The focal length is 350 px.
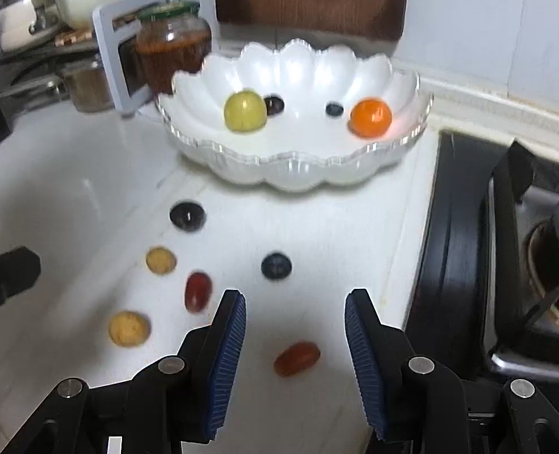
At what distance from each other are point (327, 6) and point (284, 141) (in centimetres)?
18.7

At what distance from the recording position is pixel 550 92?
329 millimetres

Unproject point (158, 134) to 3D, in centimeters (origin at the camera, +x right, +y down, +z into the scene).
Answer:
(-15.2, -11.3, 40.9)

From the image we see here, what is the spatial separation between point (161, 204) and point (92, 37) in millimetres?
280

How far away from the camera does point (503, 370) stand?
177mm

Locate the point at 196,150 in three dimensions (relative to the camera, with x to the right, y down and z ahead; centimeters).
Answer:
(-6.8, -6.2, 27.6)

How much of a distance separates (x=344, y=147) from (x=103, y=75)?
36.1 centimetres

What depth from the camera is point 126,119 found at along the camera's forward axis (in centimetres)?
45.0

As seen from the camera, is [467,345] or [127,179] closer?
[467,345]

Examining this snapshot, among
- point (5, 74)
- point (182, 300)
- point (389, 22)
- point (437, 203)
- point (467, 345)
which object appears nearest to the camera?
point (467, 345)

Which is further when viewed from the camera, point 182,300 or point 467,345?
point 182,300

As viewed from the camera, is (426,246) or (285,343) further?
(426,246)

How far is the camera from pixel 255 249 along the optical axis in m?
0.274

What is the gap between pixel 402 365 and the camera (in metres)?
0.079

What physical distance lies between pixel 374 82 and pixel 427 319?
30.4cm

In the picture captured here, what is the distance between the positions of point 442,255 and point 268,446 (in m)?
0.189

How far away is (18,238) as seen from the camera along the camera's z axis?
0.966ft

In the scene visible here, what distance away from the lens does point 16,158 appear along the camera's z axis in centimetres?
40.9

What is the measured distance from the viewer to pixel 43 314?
0.233 meters

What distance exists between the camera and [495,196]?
26.0cm

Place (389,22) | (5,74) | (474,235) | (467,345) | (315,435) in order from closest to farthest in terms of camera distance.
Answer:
(315,435)
(467,345)
(474,235)
(389,22)
(5,74)

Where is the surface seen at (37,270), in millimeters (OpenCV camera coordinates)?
(-103, 20, 123)

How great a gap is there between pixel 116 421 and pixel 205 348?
32 mm
